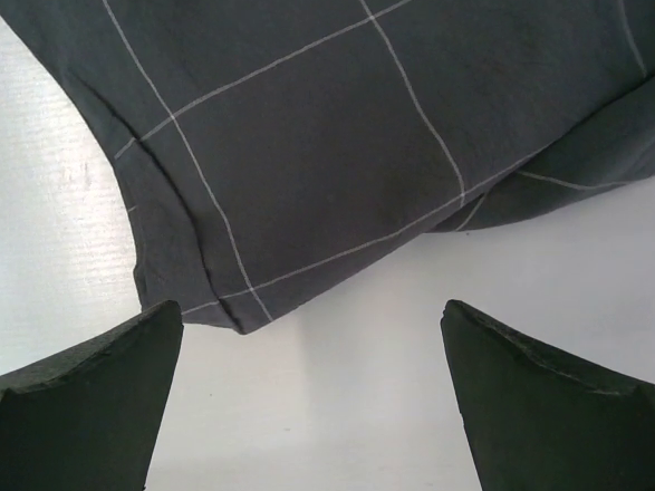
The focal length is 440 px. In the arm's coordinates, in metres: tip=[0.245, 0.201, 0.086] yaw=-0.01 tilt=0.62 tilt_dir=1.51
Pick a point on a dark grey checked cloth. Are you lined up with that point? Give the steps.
Dark grey checked cloth: at (286, 134)
Spot straight below the gripper: (307, 277)
Offset right in the picture: about -0.009 m
Offset up in the picture: about 0.058 m
Picture right, in the arm's axes = (cos(yaw), sin(yaw)) = (cos(-0.01), sin(-0.01)) = (1.000, -0.010)
Picture up, in the arm's axes = (-sin(yaw), cos(yaw)) = (0.010, 1.000)
Move = offset right * picture right + offset up * picture up = -0.009 * (1.000, -0.010) + 0.058 * (0.010, 1.000) = (-0.008, 0.058) m
Goal = tip + move = (0.245, 0.201) + (-0.008, 0.058) = (0.237, 0.259) m
Distance to move = sqrt((-0.008)^2 + 0.058^2) = 0.059 m
Lined up (within 0.02 m)? 0.059 >= 0.02, so no
